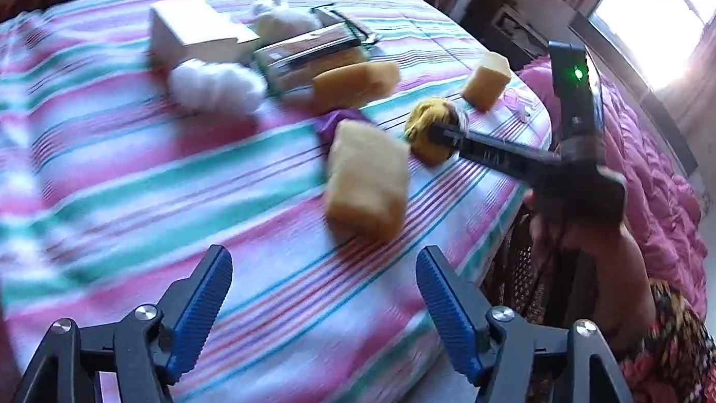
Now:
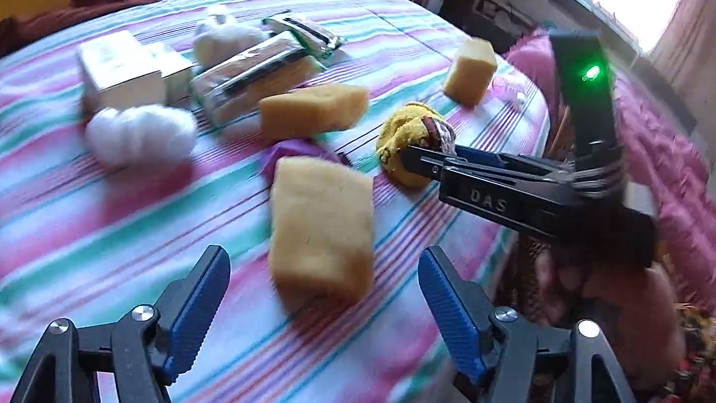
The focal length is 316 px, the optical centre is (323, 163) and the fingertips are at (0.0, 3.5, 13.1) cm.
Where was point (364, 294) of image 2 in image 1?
[394, 238]
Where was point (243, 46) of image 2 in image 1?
[300, 29]
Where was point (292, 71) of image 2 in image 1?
[343, 57]
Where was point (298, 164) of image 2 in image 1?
[356, 125]
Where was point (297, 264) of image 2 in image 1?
[354, 198]
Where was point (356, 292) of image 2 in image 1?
[390, 233]
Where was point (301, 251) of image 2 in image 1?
[357, 189]
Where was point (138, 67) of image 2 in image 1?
[219, 31]
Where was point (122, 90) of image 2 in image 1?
[205, 48]
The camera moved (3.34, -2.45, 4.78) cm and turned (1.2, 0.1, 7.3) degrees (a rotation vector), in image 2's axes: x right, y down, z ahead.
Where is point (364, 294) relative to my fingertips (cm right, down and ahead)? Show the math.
Match in image 1: (394, 238)
Lens distortion: too large to triangulate
Depth by eye ≈ 15.7 cm
Right of the camera ≈ 2.2 cm
Down from the camera ≈ 7.0 cm
From the fingertips = (right, down, depth) − fingertips = (2.2, 7.0, 15.7) − (0.0, 3.5, 13.1) = (2.2, 3.5, 2.6) cm
Would the fingertips close on that exact spot? no
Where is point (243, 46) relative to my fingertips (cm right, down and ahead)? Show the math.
Match in image 1: (300, 29)
Lens distortion: too large to triangulate
Depth by eye ≈ 28.6 cm
Right of the camera ≈ -7.8 cm
Down from the camera ≈ -11.3 cm
From the fingertips = (right, down, depth) − fingertips = (-7.8, -11.3, 28.6) − (0.0, 3.5, 13.1) = (-7.8, -14.8, 15.5) cm
Would the fingertips close on that exact spot? no
